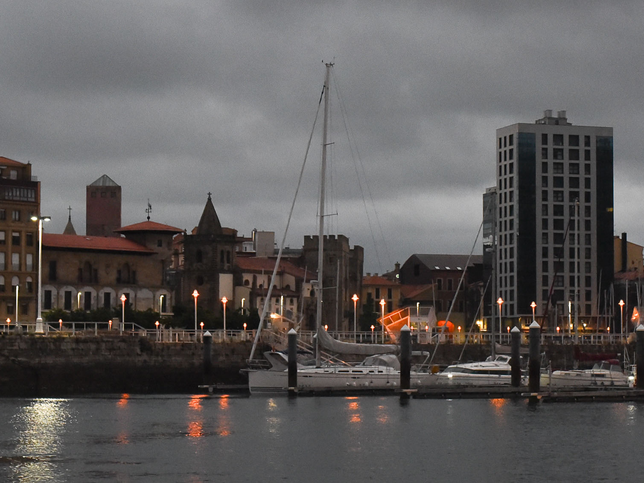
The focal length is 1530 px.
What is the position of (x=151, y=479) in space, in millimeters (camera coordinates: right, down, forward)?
(-5100, 7135, 46398)

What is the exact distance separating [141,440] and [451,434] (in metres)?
12.9

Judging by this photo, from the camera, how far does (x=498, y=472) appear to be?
158ft

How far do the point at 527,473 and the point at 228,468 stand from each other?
9.68 meters

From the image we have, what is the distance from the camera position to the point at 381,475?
157ft

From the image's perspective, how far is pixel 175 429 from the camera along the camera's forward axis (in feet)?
227

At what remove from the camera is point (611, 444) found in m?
59.2

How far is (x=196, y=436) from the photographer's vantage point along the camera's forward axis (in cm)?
6463

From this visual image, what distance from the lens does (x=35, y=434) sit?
6644 centimetres

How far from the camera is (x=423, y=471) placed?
160 ft

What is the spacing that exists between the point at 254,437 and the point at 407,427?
8.86 meters

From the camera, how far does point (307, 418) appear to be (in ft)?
251

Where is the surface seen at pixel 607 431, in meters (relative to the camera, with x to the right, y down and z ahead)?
(12.60, 8.37, 66.94)

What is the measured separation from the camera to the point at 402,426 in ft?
231

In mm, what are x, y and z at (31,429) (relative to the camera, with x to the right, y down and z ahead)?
(-12985, 8464, 69873)
